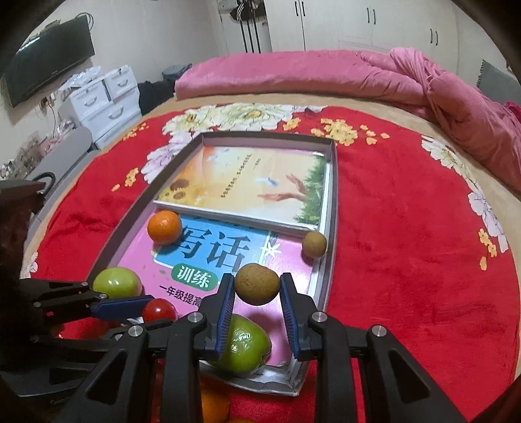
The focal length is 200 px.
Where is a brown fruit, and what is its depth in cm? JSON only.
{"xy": [257, 284], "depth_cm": 10.9}
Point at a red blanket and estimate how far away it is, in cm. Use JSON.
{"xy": [422, 266], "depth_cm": 14.7}
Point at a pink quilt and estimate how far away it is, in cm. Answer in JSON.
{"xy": [348, 72], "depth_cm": 43.0}
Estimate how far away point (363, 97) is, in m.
0.46
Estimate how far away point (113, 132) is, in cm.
100.2
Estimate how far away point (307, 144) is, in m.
0.27
